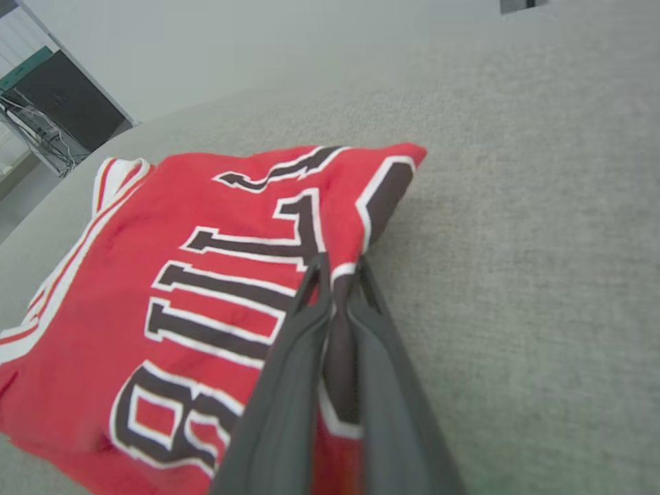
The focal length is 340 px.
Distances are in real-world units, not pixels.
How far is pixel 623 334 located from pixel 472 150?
0.098 m

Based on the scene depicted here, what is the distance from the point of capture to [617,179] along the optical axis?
11.5 cm

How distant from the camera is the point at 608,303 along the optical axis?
9.4 centimetres

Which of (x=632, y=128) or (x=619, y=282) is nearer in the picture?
(x=619, y=282)

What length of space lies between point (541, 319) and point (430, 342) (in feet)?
0.111

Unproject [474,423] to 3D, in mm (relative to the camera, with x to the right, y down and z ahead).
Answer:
(40, 49, 92)

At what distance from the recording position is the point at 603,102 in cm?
14.0

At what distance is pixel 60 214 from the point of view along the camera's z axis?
388mm

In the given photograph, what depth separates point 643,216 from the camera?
0.104 m

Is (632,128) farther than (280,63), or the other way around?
(280,63)

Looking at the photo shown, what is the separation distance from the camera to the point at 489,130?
160mm

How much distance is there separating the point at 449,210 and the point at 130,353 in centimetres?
13.7

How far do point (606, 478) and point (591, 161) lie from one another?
10.7 centimetres

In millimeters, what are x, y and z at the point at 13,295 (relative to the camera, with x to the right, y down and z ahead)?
(-280, 43, 295)

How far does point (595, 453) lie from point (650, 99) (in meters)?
0.142

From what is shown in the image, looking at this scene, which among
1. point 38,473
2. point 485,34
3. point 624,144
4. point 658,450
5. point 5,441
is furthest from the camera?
point 485,34

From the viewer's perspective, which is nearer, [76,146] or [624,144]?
[624,144]

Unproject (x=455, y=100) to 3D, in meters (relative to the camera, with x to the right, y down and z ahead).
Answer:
(0.071, -0.084, 0.188)

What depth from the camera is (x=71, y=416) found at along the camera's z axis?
5.11 inches

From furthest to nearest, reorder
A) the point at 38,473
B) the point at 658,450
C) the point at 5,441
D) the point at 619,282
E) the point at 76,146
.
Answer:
the point at 76,146 > the point at 5,441 > the point at 38,473 > the point at 619,282 > the point at 658,450

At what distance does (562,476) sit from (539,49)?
0.212m

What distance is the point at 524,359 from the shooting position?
0.312ft

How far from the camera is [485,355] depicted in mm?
101
